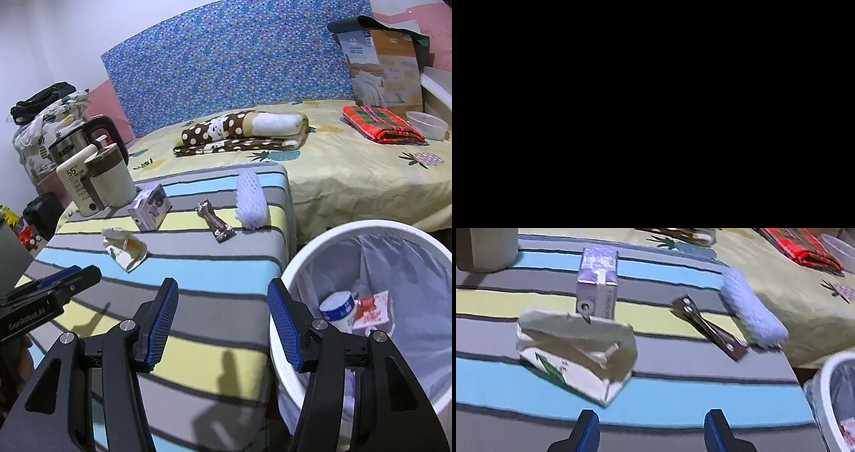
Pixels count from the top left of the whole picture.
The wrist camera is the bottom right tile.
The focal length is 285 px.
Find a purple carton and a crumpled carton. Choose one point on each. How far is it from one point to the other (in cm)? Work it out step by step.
Purple carton: pixel (597, 285), depth: about 23.2 cm
Crumpled carton: pixel (577, 359), depth: about 20.6 cm
Offset across the image: about 6.1 cm
Depth offset = 23.2 - 20.6 = 2.6 cm
Straight-line distance = sqrt(offset across the image^2 + depth offset^2) = sqrt(6.1^2 + 2.6^2) = 6.6 cm
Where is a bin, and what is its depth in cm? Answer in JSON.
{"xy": [826, 411], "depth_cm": 23.0}
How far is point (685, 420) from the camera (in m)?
0.206
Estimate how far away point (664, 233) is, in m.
0.681
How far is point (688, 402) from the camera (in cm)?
22.1
